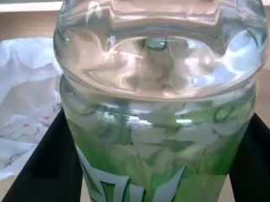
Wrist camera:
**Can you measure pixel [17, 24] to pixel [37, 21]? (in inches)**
3 inches

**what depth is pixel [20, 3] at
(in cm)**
62 centimetres

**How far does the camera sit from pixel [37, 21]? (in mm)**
767 millimetres

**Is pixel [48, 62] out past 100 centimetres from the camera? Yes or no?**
no

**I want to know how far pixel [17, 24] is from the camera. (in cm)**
80 centimetres

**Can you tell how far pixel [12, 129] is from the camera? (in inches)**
20 inches

